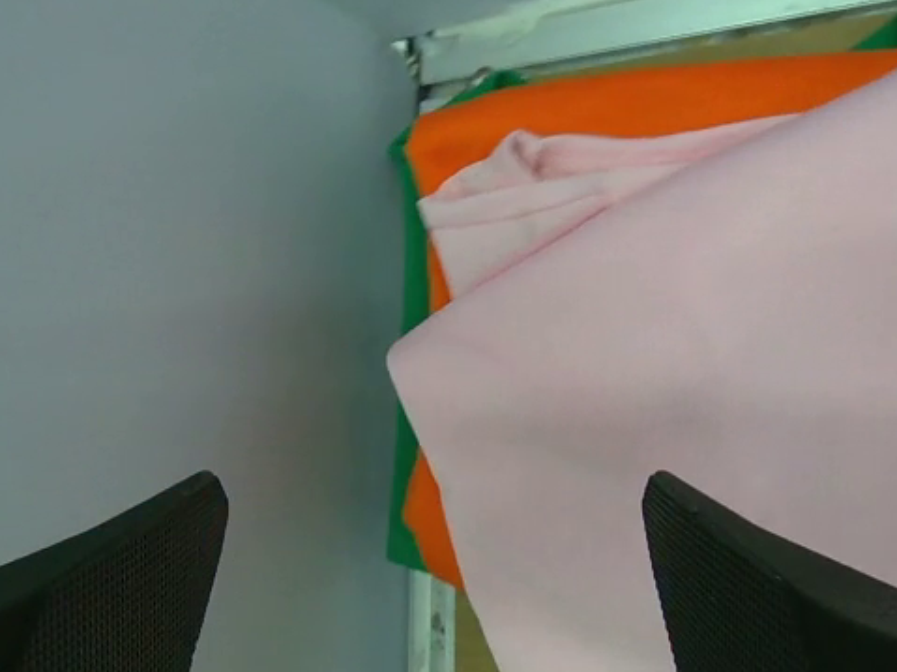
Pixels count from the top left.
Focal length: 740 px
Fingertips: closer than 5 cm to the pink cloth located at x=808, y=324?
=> No.
